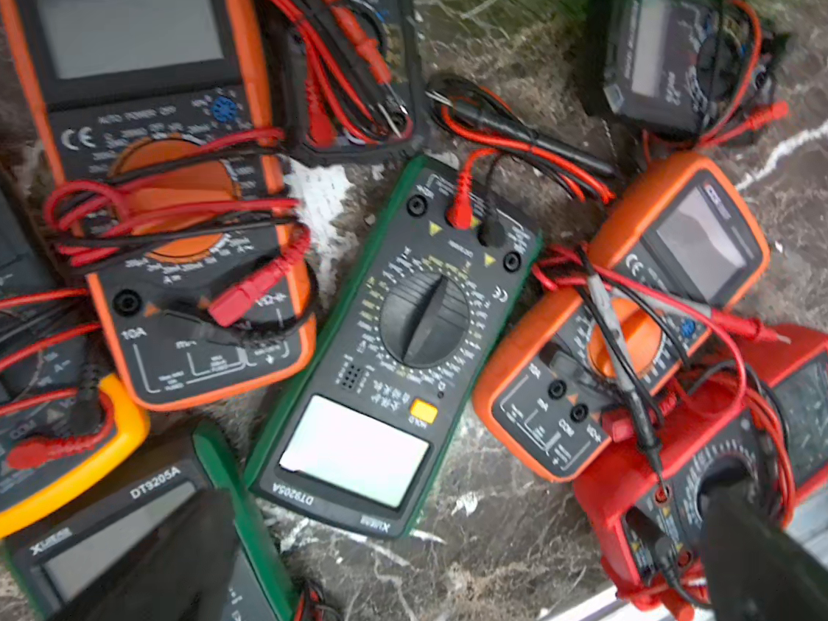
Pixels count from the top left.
**Question:** If the orange multimeter at 126,3 and the green-cased meter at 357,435 swapped places, which one would move rightward in the picture, the orange multimeter at 126,3 or the green-cased meter?
**Answer:** the orange multimeter

**Question:** Measured horizontally, which is nearer the right border of the photo: the red multimeter at 711,432 or the green-cased meter?
**Answer:** the red multimeter

**Question:** From the camera's view, does putting your hand on the right side of the orange multimeter at 126,3 and pushing move the orange multimeter at 126,3 toward the red multimeter at 711,432?
**Answer:** no

